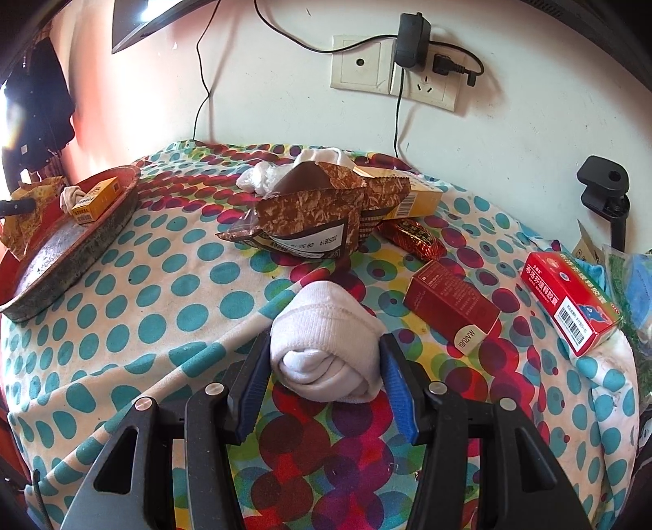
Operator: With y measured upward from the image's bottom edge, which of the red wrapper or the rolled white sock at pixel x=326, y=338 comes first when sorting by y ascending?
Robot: the rolled white sock
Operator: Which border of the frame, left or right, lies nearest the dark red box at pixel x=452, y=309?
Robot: right
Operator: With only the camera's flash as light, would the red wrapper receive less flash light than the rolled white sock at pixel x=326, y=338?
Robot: yes
